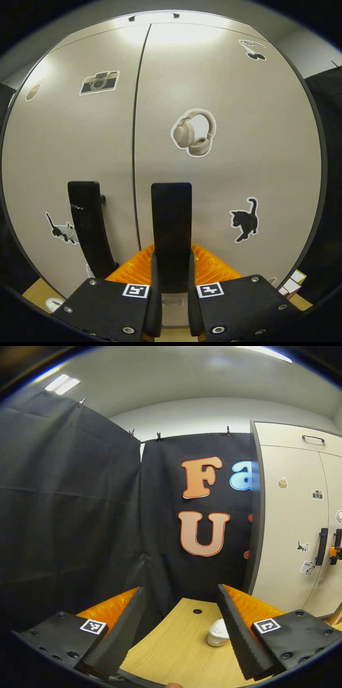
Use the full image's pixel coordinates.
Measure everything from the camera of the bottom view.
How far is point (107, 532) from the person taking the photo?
0.788 m

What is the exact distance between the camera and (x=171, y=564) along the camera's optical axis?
1110 millimetres

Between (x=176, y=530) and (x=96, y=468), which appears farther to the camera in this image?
(x=176, y=530)

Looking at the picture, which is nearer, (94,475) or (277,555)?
(277,555)

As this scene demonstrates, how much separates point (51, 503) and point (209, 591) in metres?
1.154

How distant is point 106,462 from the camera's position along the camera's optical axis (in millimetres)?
784

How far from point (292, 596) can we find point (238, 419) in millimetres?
2272

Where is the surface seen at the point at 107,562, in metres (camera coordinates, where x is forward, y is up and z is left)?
(0.767, -0.286, 0.359)

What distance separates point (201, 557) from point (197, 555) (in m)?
0.031

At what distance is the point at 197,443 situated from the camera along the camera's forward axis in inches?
41.48

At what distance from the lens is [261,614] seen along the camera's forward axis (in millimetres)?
76

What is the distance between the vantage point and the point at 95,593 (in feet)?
2.128

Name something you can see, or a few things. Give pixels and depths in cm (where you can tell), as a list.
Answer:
- handles (321,546)
- wooden table (180,655)
- beige shoe cabinet (289,503): 40.9 cm

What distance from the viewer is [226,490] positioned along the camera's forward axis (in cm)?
94.5

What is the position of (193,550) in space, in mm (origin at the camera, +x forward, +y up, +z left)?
(1029, -270, -153)

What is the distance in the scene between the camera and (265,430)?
1.458 ft

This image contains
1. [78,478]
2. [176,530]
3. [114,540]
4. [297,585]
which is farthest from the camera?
[176,530]

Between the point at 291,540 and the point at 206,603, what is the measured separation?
828mm
